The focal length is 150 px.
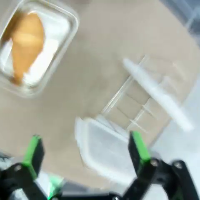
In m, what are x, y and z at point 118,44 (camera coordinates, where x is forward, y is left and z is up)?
(0.335, -0.044, 0.128)

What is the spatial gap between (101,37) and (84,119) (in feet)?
0.65

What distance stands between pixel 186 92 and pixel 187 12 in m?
1.48

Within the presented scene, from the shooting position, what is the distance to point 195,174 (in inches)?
37.71

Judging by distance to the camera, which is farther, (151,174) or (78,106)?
(78,106)

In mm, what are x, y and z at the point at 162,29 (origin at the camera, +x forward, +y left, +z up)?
(351, -170, 190)

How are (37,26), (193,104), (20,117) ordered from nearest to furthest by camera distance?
1. (37,26)
2. (20,117)
3. (193,104)

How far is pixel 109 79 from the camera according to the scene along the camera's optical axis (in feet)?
1.16

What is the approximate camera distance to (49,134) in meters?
0.35

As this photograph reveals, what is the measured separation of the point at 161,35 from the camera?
355 mm

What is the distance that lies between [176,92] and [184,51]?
12.8 centimetres

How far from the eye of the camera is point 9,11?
255mm

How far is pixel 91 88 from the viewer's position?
34.9cm

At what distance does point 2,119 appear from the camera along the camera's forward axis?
31.6 cm

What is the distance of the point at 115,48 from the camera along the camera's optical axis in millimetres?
335

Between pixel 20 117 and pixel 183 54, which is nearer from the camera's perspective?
pixel 20 117

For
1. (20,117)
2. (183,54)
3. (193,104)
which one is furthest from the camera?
(193,104)

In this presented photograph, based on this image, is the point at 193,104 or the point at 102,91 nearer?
the point at 102,91

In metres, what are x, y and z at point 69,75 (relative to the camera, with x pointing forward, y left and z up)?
(0.328, 0.067, 0.055)

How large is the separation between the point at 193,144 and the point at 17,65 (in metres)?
1.44

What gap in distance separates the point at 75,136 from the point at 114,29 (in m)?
0.28

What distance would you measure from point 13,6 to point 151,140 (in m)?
0.52

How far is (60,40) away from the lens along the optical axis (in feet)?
0.99
